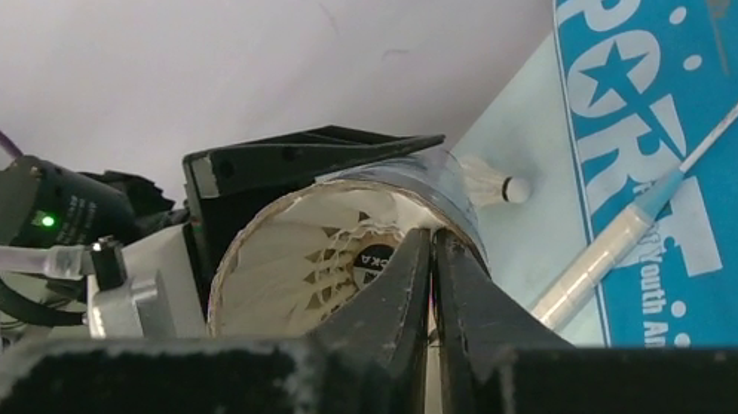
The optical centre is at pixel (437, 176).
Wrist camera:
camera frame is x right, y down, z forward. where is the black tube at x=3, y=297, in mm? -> (-208, 58, 275)
